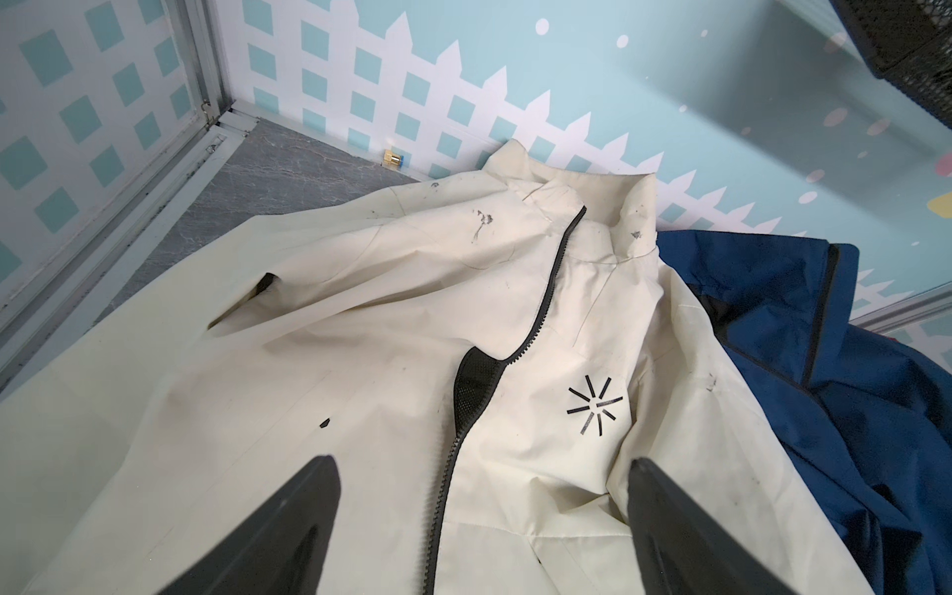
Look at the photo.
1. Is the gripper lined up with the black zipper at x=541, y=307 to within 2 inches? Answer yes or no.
No
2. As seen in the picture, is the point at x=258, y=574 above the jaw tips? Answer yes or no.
No
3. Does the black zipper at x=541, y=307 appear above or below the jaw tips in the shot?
Above
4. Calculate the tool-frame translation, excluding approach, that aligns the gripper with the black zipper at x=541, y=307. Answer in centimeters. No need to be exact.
5 right, 6 down
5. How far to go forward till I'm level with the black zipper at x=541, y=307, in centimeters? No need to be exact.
19
